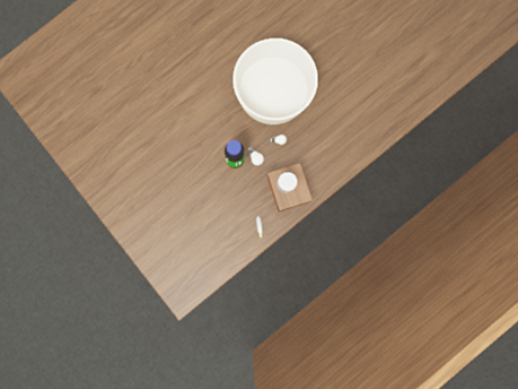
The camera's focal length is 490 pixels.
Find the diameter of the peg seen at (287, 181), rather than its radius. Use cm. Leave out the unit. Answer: 4
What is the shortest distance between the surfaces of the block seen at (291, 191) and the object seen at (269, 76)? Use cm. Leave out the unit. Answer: 10
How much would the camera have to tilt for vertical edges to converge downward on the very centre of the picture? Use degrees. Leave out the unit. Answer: 6
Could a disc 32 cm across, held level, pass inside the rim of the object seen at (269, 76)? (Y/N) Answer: N
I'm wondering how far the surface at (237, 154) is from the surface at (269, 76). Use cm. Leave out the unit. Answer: 26
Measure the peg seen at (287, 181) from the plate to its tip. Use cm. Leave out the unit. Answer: 5
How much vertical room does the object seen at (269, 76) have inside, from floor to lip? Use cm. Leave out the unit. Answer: 8
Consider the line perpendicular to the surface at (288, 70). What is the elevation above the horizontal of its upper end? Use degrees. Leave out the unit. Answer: 90
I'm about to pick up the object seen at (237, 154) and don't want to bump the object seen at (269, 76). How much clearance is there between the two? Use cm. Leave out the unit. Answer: 7
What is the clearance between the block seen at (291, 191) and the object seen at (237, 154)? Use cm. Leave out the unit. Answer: 6
